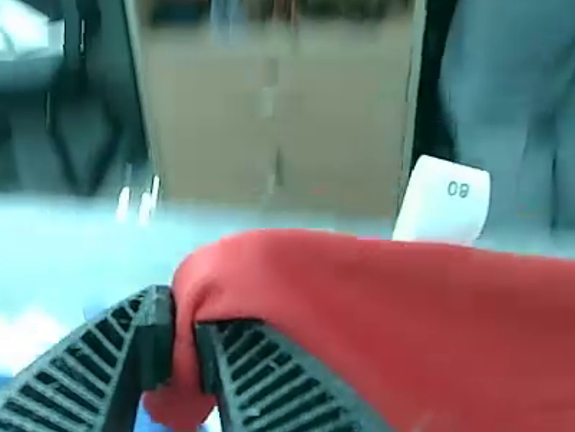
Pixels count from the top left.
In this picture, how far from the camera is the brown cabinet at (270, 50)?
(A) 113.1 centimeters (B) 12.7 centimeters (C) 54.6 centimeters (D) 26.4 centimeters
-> (A)
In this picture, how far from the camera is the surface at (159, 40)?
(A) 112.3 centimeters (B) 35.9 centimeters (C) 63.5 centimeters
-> (A)
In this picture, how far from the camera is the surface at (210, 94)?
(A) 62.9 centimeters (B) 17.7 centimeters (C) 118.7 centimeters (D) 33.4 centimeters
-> (C)
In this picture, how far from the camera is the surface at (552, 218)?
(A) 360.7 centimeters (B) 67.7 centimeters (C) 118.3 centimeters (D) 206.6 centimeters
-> (C)
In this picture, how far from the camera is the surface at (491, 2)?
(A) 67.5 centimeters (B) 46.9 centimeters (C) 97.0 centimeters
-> (C)
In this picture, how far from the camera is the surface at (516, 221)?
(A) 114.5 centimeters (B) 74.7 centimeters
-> (A)
